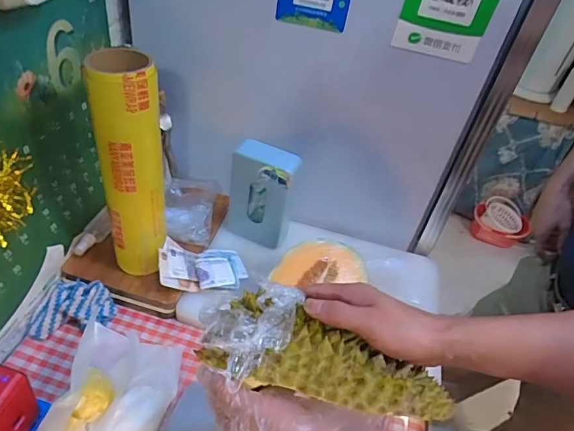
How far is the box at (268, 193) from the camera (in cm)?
83.6
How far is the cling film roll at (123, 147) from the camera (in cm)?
69.2
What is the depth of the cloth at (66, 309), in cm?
75.5
